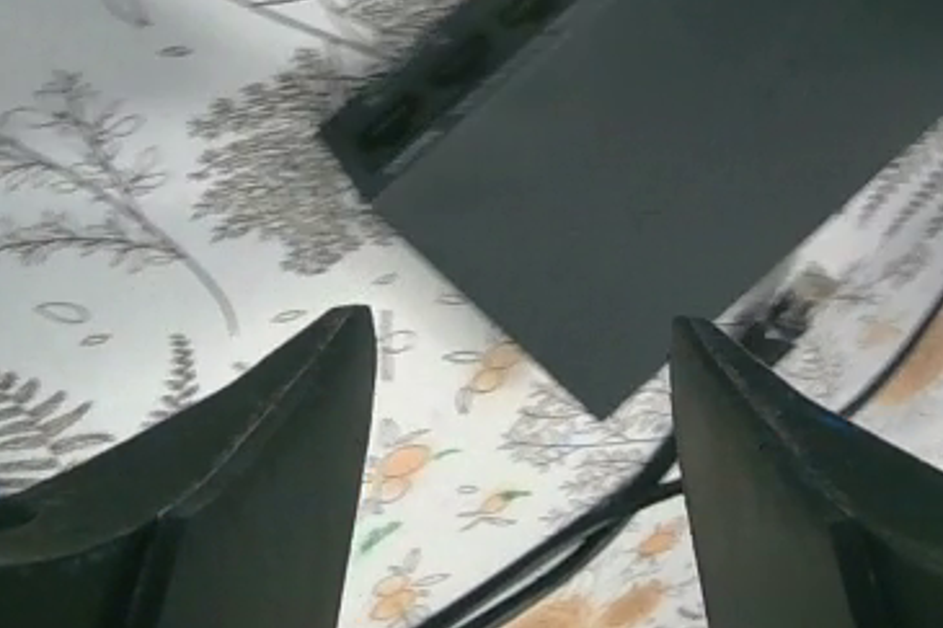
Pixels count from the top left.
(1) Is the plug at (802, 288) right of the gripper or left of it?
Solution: From what I can see, right.
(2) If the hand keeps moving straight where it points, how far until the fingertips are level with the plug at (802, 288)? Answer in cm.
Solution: That'd be 9 cm.
